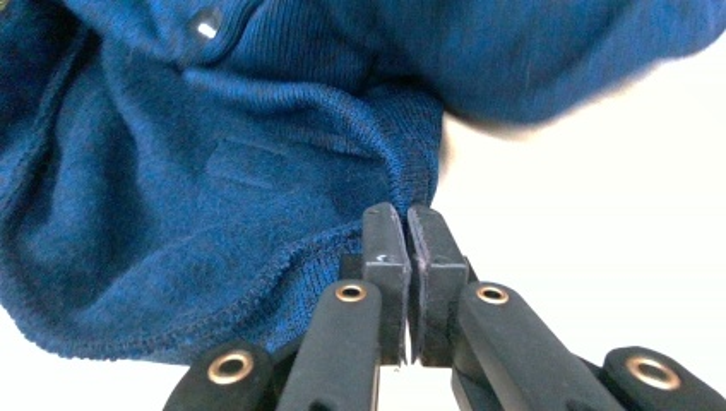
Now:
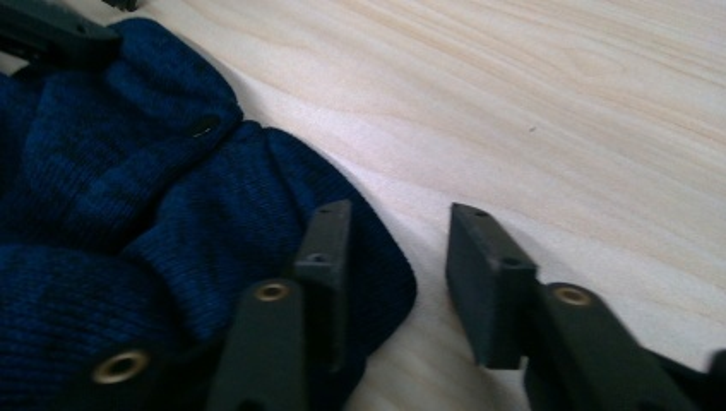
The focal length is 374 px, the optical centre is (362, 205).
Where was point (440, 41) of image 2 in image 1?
out of view
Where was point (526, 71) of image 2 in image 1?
out of view
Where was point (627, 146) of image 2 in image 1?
out of view
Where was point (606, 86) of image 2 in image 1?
out of view
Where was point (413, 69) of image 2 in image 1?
out of view
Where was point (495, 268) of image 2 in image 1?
on the gripper
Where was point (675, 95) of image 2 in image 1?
out of view
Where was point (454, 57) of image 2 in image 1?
out of view
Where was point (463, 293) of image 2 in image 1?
on the gripper
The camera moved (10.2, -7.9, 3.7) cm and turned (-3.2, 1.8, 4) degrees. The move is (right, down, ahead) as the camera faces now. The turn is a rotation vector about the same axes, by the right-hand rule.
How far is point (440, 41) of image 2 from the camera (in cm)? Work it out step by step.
In image 1: out of view, so can't triangulate
Depth ≈ 14.6 cm
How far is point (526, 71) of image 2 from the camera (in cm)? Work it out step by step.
In image 1: out of view, so can't triangulate
Depth ≈ 13.6 cm
